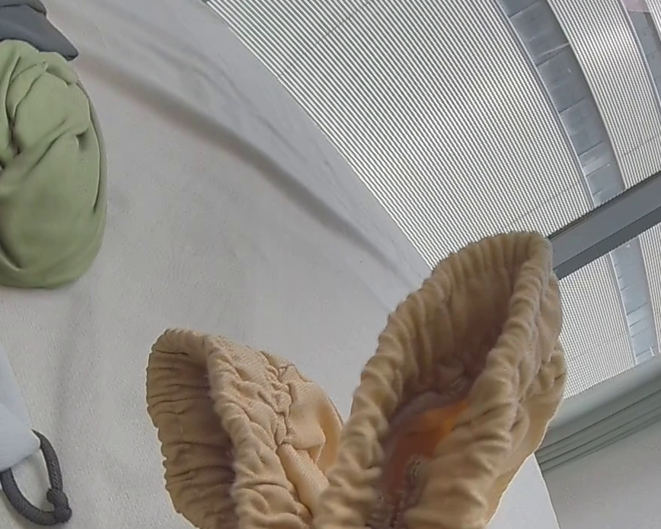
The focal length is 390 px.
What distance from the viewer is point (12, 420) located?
10.3 centimetres

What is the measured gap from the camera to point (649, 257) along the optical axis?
1.315 metres

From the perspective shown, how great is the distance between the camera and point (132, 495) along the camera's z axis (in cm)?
12.4

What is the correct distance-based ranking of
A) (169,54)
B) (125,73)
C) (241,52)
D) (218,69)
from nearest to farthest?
(125,73) < (169,54) < (218,69) < (241,52)

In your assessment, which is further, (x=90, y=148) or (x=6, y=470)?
(x=90, y=148)

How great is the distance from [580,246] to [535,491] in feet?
2.961

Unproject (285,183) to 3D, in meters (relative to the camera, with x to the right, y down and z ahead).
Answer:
(-0.053, -0.098, 0.481)

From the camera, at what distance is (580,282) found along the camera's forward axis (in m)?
1.380

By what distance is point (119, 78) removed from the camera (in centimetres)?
31.3

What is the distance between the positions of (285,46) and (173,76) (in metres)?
0.765

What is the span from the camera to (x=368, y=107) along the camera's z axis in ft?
3.829

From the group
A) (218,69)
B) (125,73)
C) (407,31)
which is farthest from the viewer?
(407,31)

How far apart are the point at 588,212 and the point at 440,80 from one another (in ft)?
2.435

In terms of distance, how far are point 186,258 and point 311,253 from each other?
0.190m

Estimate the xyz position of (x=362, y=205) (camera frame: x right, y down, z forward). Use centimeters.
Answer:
(7.0, -13.1, 88.5)

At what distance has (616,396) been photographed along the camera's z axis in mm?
1490

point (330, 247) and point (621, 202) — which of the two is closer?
point (330, 247)

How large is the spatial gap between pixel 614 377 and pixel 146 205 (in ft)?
6.590

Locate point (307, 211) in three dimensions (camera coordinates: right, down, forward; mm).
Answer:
(-28, -66, 496)

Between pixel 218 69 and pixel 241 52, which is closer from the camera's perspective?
pixel 218 69

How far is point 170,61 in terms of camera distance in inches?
17.44

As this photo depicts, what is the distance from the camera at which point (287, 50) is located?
3.526ft

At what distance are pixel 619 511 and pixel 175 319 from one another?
2.201 m
